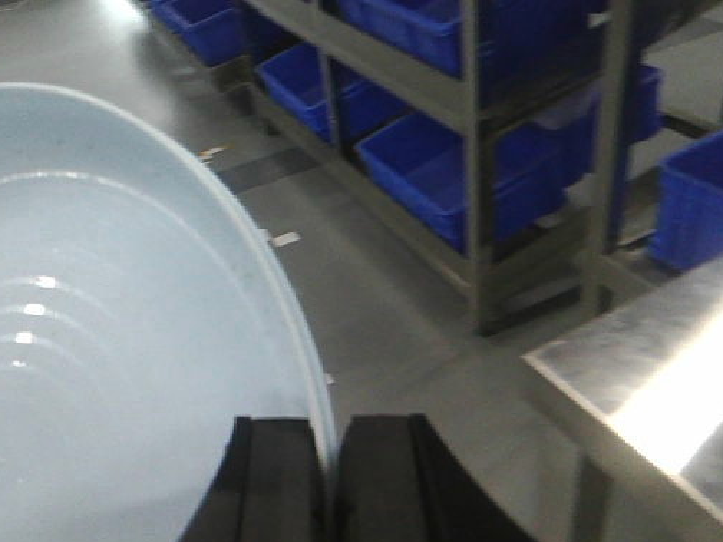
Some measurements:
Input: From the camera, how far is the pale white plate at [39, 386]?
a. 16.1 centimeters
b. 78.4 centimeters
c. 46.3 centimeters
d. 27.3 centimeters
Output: a
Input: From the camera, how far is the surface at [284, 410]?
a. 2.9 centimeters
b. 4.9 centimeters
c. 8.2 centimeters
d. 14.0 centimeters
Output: d
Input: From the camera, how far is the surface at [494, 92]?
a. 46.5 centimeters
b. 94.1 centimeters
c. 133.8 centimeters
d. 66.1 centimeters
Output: c
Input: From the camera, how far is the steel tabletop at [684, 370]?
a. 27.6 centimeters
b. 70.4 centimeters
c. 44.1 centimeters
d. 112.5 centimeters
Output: c
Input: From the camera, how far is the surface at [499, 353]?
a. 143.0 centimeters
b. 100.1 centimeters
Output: a
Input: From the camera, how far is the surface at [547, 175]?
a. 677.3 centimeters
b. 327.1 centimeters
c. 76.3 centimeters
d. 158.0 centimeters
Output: d
